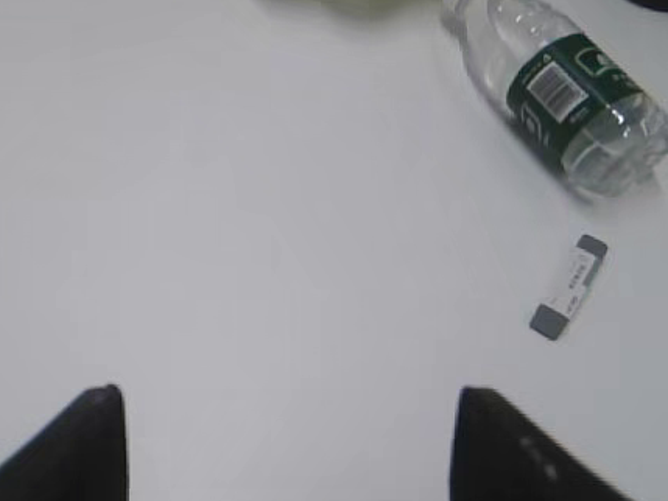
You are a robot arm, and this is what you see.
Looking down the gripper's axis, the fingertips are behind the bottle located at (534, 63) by 0.353 meters.
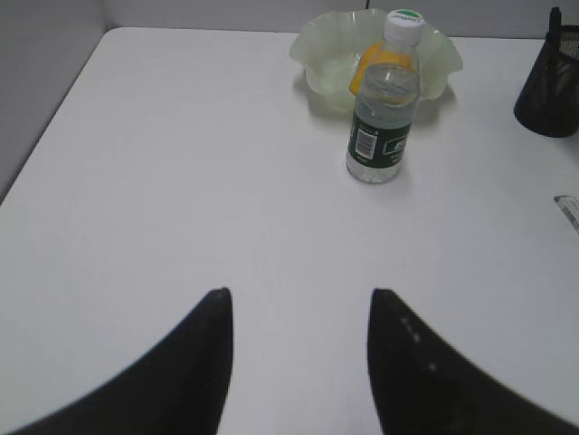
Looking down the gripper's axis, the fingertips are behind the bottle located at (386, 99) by 0.310 meters.
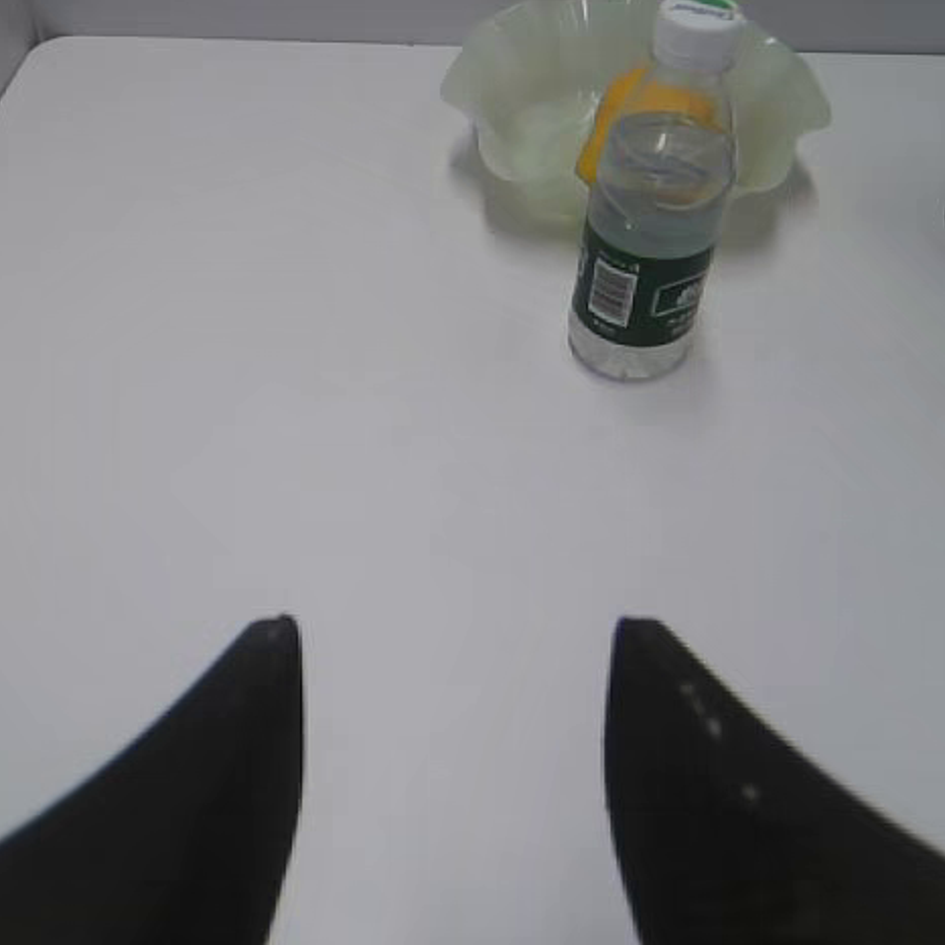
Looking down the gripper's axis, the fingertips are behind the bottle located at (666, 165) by 0.310 meters.
